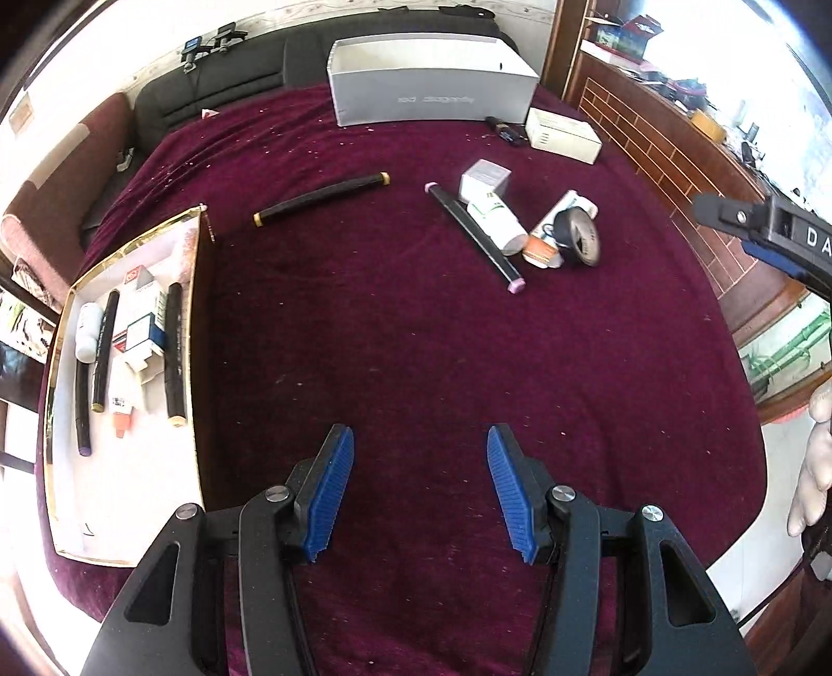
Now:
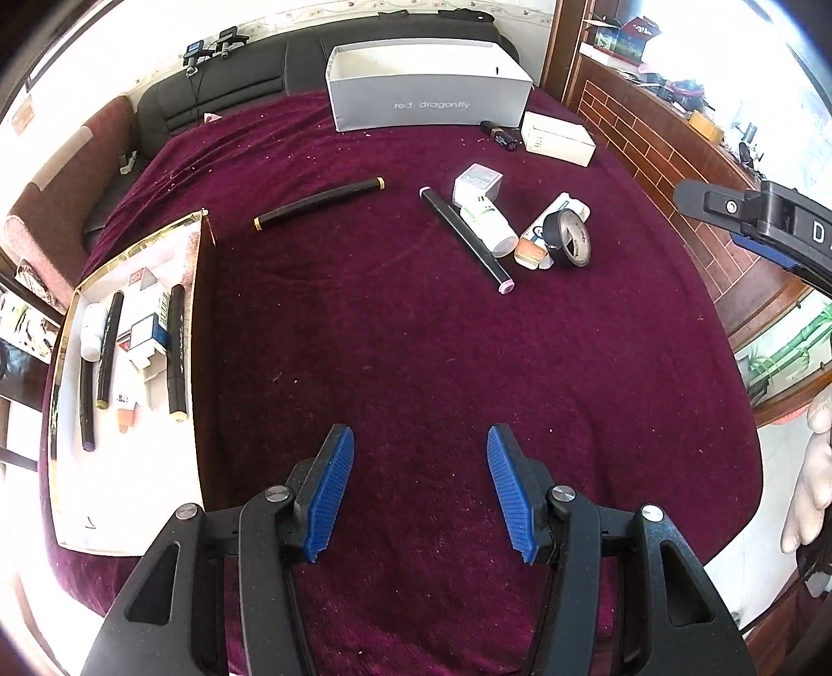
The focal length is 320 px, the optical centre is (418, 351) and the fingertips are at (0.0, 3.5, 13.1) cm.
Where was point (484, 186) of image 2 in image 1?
[493, 183]
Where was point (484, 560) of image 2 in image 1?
[498, 567]
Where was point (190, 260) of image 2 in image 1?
[187, 258]
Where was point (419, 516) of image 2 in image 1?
[429, 521]
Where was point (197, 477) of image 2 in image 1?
[198, 479]
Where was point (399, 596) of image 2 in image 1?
[409, 604]
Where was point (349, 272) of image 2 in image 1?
[353, 269]
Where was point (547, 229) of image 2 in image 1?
[557, 227]
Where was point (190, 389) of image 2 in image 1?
[188, 392]
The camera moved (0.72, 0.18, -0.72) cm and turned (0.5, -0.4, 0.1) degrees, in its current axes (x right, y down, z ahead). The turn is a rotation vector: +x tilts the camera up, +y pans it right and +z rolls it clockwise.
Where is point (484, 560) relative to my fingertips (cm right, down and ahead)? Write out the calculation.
In image 1: (498, 567)
Lens distortion: too large to triangulate
Estimated depth ≈ 17.3 cm
Right of the camera ≈ 4.3 cm
Down from the camera ≈ 13.6 cm
Offset = (right, down, depth) - fingertips = (4.3, 13.6, 17.3) - (0.0, 3.5, 13.1) = (4.3, 10.1, 4.2) cm
Between the fingers? no
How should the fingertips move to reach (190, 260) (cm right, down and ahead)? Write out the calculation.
In image 1: (187, 258)
Lens distortion: too large to triangulate
Estimated depth ≈ 23.3 cm
Right of the camera ≈ -21.3 cm
Down from the camera ≈ -8.5 cm
Offset = (right, down, depth) - fingertips = (-21.3, -8.5, 23.3) - (0.0, 3.5, 13.1) = (-21.3, -12.0, 10.2) cm
Between the fingers? no
